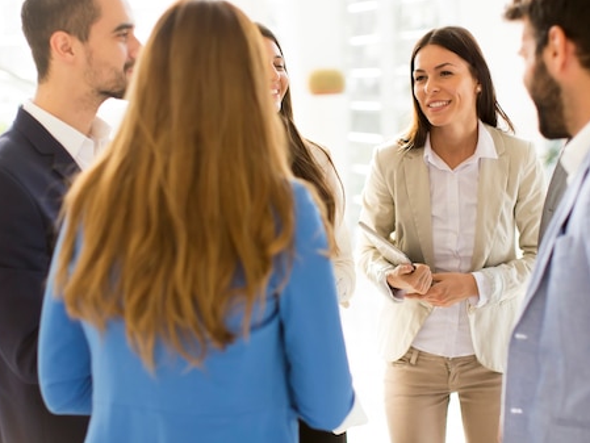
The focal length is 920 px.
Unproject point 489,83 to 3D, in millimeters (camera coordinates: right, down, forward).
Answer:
(587, -416, 2767)

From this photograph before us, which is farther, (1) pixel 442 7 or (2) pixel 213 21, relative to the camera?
(1) pixel 442 7

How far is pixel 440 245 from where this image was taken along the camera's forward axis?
2.68 metres

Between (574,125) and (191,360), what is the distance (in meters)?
0.76

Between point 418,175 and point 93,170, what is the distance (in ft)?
4.61

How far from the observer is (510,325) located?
2682mm

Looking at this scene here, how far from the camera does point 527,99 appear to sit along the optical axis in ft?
17.4

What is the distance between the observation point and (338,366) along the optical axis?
148 cm

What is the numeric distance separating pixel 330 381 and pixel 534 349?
0.36m

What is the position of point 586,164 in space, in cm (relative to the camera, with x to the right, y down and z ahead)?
(47, -9, 149)

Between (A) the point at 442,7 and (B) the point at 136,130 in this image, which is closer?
(B) the point at 136,130

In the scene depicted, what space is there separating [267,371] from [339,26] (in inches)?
184

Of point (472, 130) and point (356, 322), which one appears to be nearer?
point (472, 130)

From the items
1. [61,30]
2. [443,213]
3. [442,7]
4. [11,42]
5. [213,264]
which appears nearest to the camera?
[213,264]

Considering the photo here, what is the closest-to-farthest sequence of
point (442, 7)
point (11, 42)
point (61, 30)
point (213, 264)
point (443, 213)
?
1. point (213, 264)
2. point (61, 30)
3. point (443, 213)
4. point (11, 42)
5. point (442, 7)

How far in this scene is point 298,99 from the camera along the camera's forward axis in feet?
18.8

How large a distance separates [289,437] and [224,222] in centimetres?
39

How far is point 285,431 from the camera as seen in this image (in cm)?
150

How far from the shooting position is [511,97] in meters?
5.33

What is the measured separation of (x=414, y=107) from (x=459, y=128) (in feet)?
0.54

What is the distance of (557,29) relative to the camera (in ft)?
5.03

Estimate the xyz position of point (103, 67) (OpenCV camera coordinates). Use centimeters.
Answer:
(-42, -34, 203)

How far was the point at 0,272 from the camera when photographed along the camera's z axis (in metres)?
1.73
